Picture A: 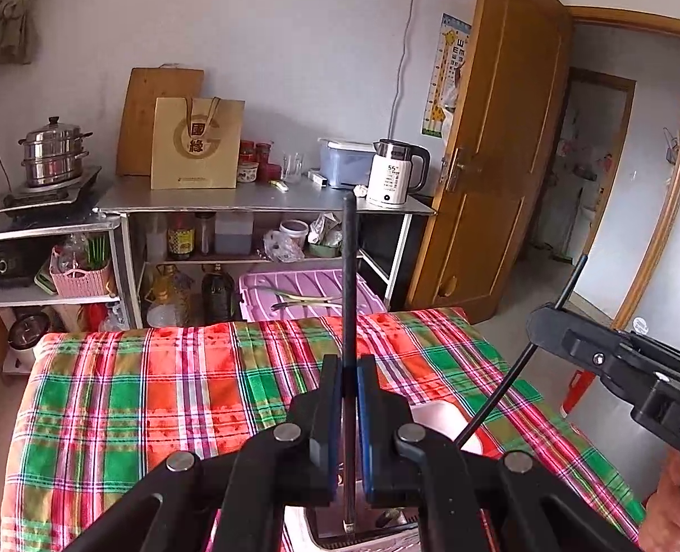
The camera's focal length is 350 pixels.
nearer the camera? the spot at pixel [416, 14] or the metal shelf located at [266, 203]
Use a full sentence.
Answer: In the depth comparison of the spot at pixel [416, 14] and the metal shelf located at [266, 203], the closer one is the metal shelf located at [266, 203].
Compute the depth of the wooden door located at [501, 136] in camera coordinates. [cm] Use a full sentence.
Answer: The wooden door located at [501, 136] lies at roughly 131.1 cm from the camera.
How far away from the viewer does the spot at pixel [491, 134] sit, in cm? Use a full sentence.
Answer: The spot at pixel [491, 134] is at a depth of 128.1 cm.
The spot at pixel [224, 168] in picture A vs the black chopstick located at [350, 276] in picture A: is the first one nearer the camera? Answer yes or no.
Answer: no
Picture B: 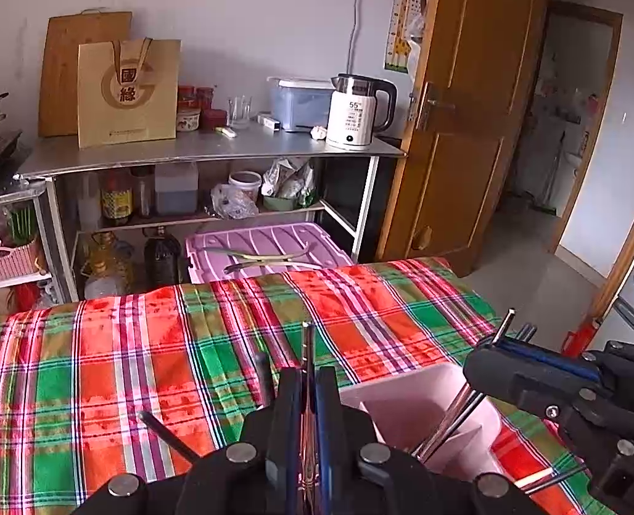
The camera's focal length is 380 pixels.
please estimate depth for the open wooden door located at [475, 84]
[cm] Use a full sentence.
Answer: The depth of the open wooden door located at [475, 84] is 130.3 cm.
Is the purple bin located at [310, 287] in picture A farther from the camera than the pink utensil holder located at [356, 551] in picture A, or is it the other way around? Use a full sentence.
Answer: Checking the purple bin located at [310, 287] in picture A against the pink utensil holder located at [356, 551] in picture A, the farther from the camera turns out to be the purple bin.
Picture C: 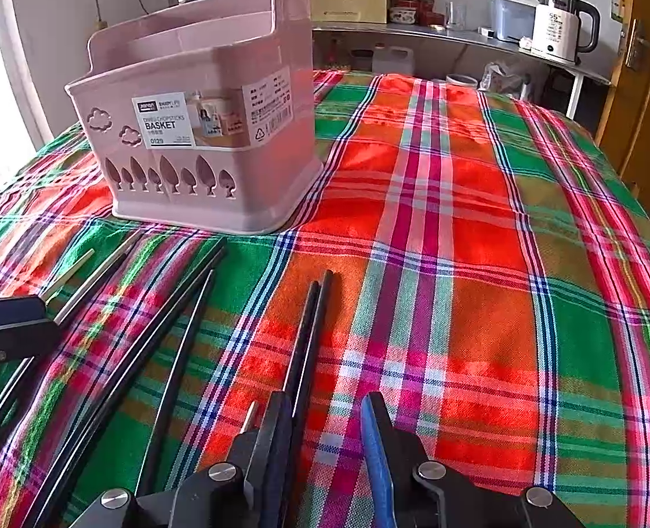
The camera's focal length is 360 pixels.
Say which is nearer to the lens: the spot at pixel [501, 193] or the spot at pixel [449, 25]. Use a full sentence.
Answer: Looking at the spot at pixel [501, 193] and the spot at pixel [449, 25], the camera sits closer to the spot at pixel [501, 193].
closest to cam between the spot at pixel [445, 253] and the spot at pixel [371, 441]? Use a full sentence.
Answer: Comparing the spot at pixel [445, 253] and the spot at pixel [371, 441], the smaller distance from the camera belongs to the spot at pixel [371, 441].
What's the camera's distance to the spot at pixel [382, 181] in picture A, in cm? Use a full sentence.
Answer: From the lens, the spot at pixel [382, 181] in picture A is about 119.8 cm away.
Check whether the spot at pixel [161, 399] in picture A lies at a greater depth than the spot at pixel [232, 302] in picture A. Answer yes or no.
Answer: no
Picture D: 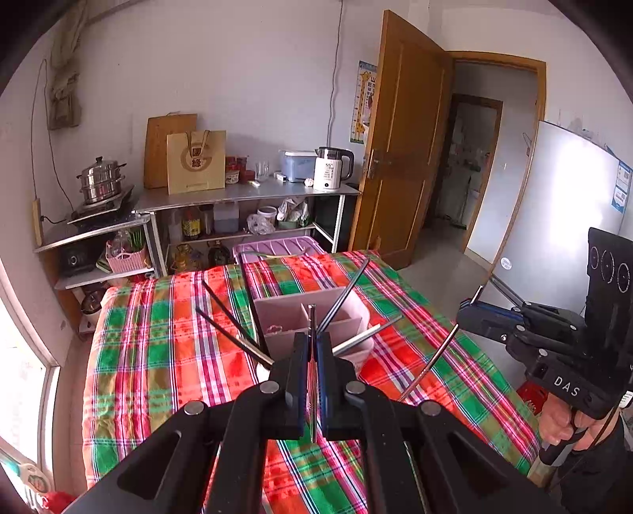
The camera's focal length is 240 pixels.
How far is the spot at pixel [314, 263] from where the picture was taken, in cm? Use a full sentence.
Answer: From the viewpoint of this photo, the spot at pixel [314, 263] is 66.5 cm away.
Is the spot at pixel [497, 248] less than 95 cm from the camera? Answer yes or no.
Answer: no
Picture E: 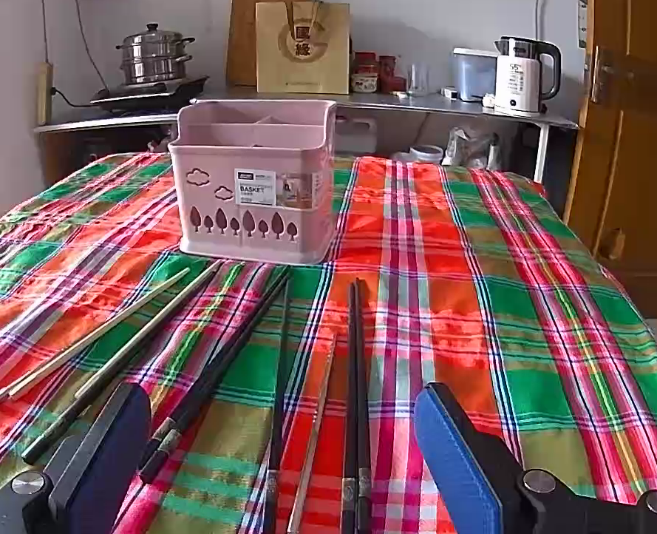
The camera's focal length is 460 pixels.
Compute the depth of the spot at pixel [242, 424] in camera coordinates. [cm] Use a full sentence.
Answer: The spot at pixel [242, 424] lies at roughly 25.3 cm from the camera.
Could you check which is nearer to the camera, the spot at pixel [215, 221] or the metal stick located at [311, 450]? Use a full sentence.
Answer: Comparing the spot at pixel [215, 221] and the metal stick located at [311, 450], the smaller distance from the camera belongs to the metal stick located at [311, 450].
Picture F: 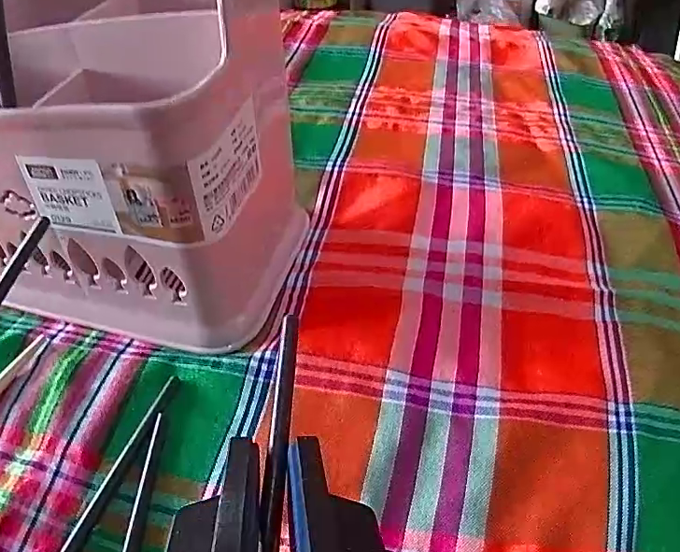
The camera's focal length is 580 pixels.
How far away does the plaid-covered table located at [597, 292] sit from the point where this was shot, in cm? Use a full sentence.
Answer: Relative to the camera, the plaid-covered table located at [597, 292] sits at a depth of 23.8 cm.
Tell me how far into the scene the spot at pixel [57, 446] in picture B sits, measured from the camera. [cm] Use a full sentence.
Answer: The range from the camera to the spot at pixel [57, 446] in picture B is 25.9 cm.
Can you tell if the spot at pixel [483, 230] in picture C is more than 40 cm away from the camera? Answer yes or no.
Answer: no
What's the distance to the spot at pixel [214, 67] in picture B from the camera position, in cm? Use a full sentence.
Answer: The estimated depth of the spot at pixel [214, 67] in picture B from the camera is 126.2 cm.
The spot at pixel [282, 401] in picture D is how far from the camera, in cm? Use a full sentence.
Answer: In camera coordinates, the spot at pixel [282, 401] in picture D has a depth of 7.7 cm.
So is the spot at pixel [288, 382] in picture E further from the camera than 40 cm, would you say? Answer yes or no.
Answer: no
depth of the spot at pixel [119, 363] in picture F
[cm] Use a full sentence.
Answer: In camera coordinates, the spot at pixel [119, 363] in picture F has a depth of 22.1 cm.
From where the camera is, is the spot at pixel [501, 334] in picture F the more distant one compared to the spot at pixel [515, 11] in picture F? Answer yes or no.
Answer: no
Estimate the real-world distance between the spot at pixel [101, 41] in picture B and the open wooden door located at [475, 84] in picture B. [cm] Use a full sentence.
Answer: The actual distance between the spot at pixel [101, 41] in picture B and the open wooden door located at [475, 84] in picture B is close to 139.2 cm.
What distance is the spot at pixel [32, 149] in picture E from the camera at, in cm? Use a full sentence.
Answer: Judging by eye, the spot at pixel [32, 149] in picture E is 137.6 cm from the camera.
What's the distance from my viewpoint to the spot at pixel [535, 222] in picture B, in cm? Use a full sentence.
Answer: The distance from the camera to the spot at pixel [535, 222] in picture B is 312.6 cm.
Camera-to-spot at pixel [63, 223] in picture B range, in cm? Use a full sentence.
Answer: Along the camera's viewing axis, the spot at pixel [63, 223] in picture B is 92.5 cm out.
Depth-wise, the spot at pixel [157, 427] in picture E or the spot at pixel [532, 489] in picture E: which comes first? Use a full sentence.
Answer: Of the spot at pixel [157, 427] in picture E and the spot at pixel [532, 489] in picture E, the shallower in depth is the spot at pixel [532, 489] in picture E.
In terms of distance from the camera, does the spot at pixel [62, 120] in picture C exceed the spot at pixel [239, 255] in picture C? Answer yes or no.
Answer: yes
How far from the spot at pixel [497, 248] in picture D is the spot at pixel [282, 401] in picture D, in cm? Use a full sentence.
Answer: Taking depth into account, the spot at pixel [282, 401] in picture D and the spot at pixel [497, 248] in picture D are 307.4 cm apart.
